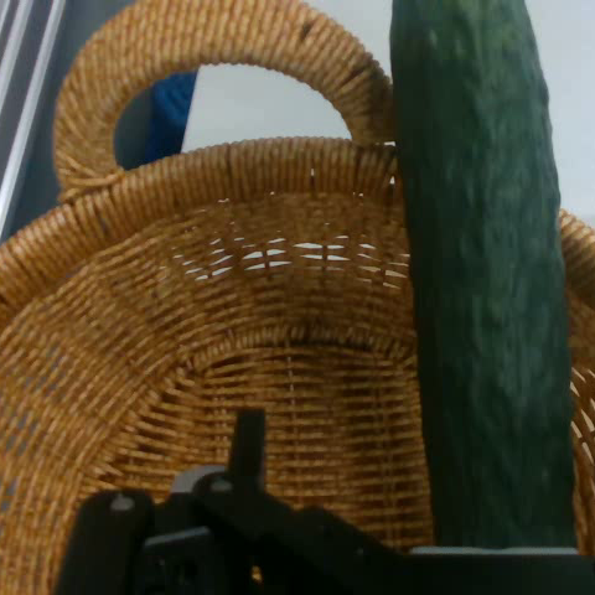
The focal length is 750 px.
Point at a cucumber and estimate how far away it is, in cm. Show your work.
Pixel: (475, 158)
Opposite edges: (412, 279), (563, 265)
Span in the image = sqrt((563 - 412)^2 + (279 - 265)^2) = 152 px
True span: about 3.7 cm
Distance from the camera = focal length * true span / span in the image = 750 * 3.7 / 152 = 18.3 cm
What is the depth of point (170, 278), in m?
0.271
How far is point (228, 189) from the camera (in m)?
0.246
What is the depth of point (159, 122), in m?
0.577
